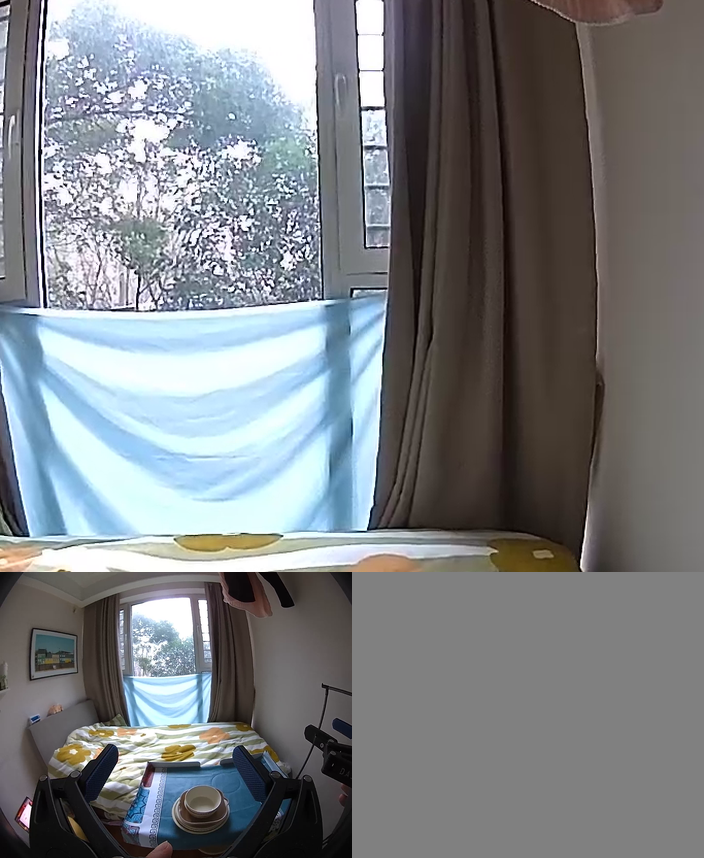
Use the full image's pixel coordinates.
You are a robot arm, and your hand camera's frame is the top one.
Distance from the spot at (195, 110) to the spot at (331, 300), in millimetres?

697

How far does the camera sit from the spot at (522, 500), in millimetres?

1585

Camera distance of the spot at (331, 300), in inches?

69.3

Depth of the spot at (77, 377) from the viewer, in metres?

1.690

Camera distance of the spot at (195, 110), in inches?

70.9

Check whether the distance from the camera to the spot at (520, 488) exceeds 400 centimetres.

No

